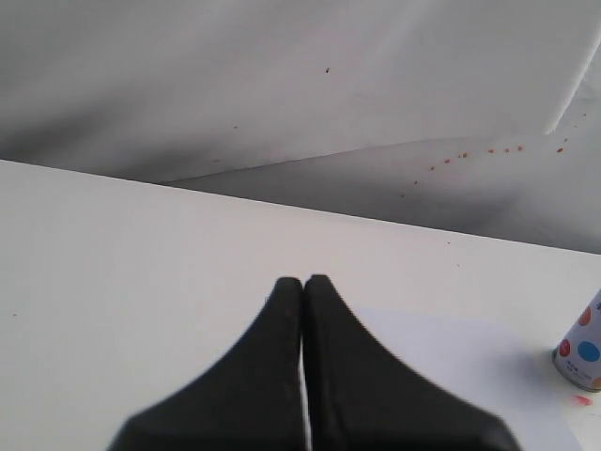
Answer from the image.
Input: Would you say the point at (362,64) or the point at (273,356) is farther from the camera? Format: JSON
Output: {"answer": "point at (362,64)"}
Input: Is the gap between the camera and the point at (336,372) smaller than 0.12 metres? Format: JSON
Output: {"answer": true}
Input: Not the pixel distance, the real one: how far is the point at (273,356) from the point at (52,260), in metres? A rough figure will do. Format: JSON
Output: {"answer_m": 0.49}
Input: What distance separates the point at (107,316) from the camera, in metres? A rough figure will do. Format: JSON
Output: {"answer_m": 0.45}
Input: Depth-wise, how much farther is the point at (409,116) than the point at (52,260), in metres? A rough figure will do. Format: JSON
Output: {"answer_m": 0.25}
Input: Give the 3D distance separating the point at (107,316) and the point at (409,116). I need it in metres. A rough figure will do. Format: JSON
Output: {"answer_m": 0.53}
